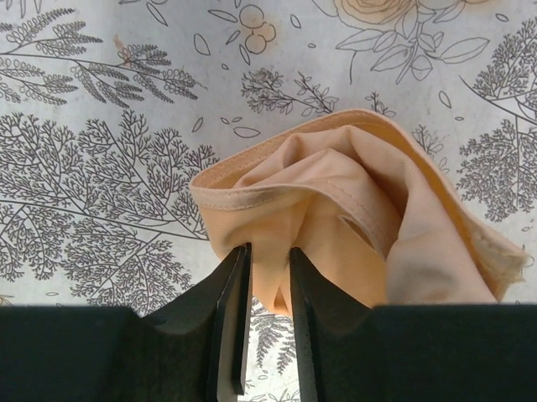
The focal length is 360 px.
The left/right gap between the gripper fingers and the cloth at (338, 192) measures 0.024 m to the right.
